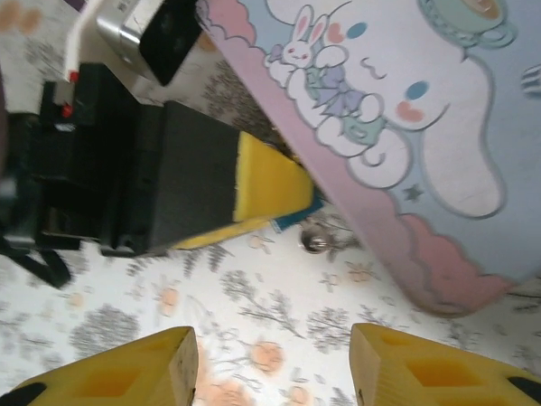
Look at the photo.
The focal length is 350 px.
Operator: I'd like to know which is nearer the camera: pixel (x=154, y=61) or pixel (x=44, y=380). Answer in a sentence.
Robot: It's pixel (x=44, y=380).
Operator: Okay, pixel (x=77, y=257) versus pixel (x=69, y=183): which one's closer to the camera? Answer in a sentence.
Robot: That would be pixel (x=69, y=183).
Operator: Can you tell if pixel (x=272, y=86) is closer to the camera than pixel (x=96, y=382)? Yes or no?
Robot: no
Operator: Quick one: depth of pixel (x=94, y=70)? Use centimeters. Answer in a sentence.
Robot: I'd say 12.4 cm.
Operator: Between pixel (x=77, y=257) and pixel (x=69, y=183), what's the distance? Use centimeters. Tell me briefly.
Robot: Close to 16.6 cm.
